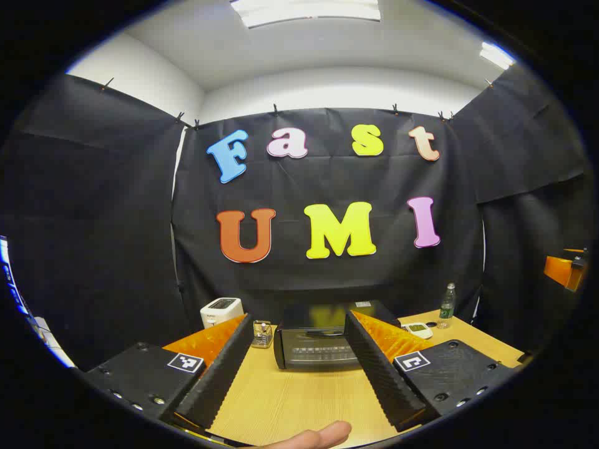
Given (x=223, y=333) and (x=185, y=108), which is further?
(x=185, y=108)

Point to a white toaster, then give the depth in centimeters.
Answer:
[221, 310], 60.7 centimeters

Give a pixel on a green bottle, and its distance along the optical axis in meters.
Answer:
(446,305), 0.516 meters

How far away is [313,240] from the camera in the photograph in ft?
3.06

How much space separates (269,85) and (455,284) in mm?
2072

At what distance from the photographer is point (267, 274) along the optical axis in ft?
2.99

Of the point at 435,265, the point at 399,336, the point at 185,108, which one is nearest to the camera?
the point at 399,336

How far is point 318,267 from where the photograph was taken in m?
0.91

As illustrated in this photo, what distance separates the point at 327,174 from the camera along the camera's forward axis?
97.7 centimetres

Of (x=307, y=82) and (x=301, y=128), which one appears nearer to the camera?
(x=301, y=128)

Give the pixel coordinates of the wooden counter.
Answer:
(304, 399)

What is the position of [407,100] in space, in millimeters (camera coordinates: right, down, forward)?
(785, -1037, 1022)

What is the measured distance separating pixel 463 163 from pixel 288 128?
1.09 meters

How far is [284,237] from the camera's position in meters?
0.94

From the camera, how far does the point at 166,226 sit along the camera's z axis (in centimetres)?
85.3

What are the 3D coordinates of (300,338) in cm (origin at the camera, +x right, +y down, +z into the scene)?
(0.2, 32.3, 42.0)

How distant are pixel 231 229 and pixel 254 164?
0.40m

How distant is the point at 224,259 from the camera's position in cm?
91.9

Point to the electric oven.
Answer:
(313, 343)

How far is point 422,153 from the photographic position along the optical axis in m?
0.93

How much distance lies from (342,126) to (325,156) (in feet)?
0.89
